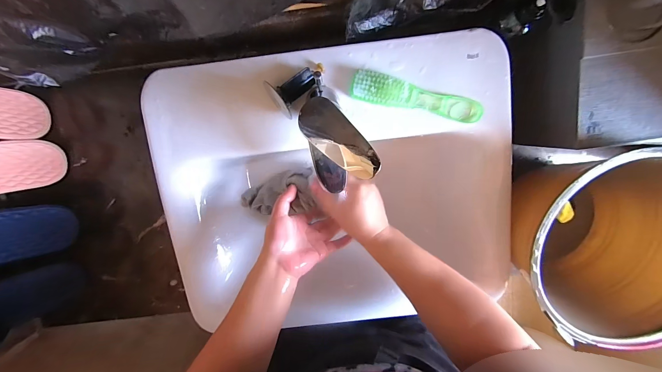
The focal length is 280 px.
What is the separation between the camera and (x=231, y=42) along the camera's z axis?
1.436ft

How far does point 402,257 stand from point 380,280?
113 millimetres

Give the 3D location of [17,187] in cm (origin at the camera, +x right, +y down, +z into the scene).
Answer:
(-53.3, 0.2, 47.2)

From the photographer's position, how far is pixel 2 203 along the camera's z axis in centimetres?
52.2

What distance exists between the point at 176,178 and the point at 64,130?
29.7 cm

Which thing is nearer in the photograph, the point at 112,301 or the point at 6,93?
the point at 6,93

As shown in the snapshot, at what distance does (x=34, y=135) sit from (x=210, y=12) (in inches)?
19.06

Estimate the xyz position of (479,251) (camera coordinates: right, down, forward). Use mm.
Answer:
(256, 113, 479)

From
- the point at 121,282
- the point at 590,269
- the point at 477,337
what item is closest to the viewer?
the point at 477,337

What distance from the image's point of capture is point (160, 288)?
57.3 centimetres

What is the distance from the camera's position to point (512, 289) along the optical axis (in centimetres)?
63.0

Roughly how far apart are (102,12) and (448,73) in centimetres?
39.6

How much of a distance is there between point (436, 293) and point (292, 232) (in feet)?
0.679

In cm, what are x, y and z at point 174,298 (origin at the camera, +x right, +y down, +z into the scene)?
(-32.4, 23.3, 57.5)

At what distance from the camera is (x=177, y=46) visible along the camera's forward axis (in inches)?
16.81

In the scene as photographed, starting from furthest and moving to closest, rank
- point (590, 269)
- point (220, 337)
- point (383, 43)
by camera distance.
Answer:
point (590, 269) > point (383, 43) > point (220, 337)

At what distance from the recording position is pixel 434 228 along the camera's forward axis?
1.599 feet

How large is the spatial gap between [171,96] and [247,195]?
197 millimetres

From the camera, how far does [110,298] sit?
0.568 metres

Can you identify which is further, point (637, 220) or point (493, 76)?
point (637, 220)

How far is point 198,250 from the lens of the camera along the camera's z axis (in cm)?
46.3

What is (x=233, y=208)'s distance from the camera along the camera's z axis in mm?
498

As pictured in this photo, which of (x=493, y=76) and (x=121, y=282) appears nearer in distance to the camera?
(x=493, y=76)
